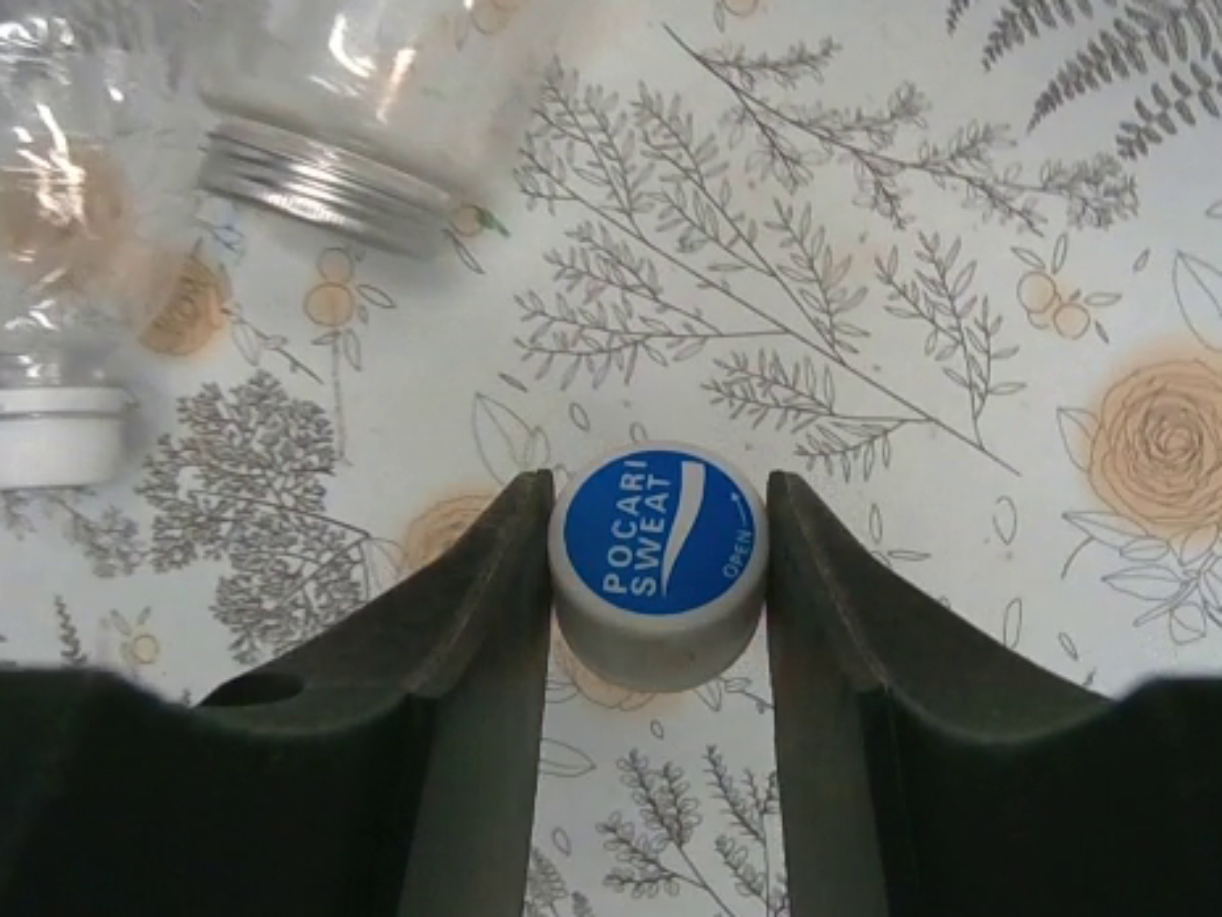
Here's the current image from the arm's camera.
Prompt: How wide does the cap at (657, 533) measure in meters? Number only.
Response: 0.026

Prompt: Which is nearer to us in this shot, the cap at (657, 533) or the bottle at (30, 159)?
Response: cap

